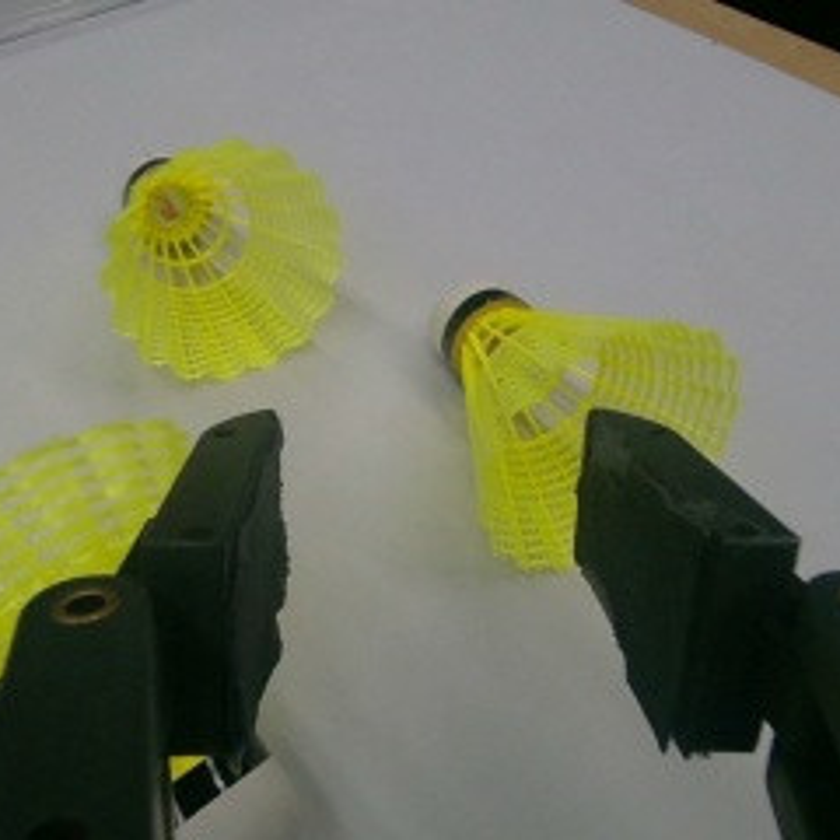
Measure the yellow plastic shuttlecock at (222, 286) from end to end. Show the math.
Actual span ≈ 6.2 cm
Edge pixels: (222, 145), (222, 376)
Span in the image = 376 − 145 = 231 px
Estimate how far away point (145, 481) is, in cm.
13.1
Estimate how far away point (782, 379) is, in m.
0.230
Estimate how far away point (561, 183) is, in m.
0.286
